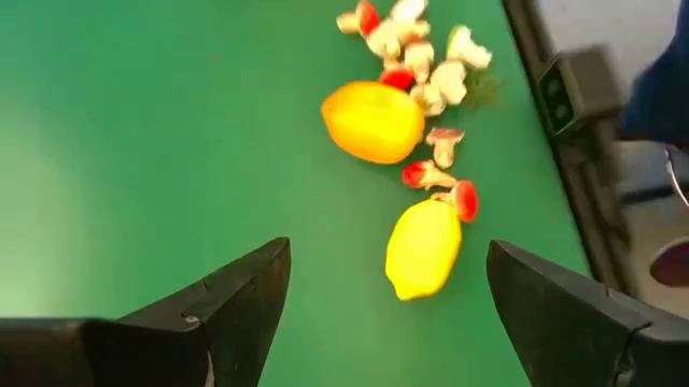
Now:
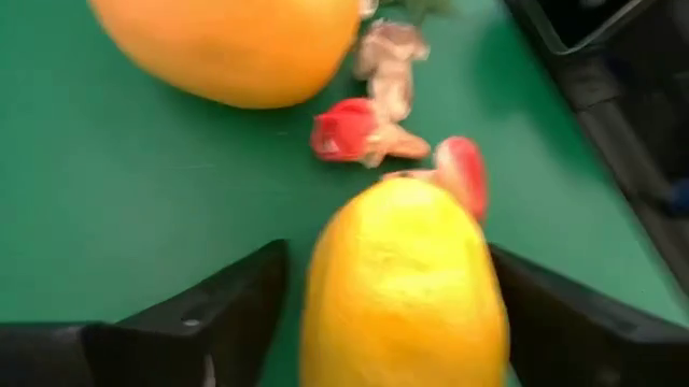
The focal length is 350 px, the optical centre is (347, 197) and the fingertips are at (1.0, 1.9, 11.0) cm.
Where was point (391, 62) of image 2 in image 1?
[441, 144]
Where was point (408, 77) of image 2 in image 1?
[450, 150]
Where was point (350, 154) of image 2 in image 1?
[414, 185]
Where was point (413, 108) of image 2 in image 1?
[457, 160]
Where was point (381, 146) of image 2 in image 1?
[428, 183]
